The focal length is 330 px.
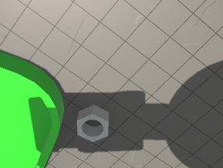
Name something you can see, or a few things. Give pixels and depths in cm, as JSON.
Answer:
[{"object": "nut", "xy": [93, 130], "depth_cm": 14.3}]

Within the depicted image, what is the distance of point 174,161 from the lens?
154 millimetres

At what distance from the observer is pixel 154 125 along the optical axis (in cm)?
14.4

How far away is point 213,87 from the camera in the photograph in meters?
0.13

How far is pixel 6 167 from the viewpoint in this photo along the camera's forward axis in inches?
6.14

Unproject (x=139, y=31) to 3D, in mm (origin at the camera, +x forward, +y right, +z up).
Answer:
(122, 10, 19)

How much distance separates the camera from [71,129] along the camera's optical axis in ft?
0.48

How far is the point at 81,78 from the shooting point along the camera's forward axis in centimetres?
13.3

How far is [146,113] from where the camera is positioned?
141 millimetres

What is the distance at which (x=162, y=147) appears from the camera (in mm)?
150
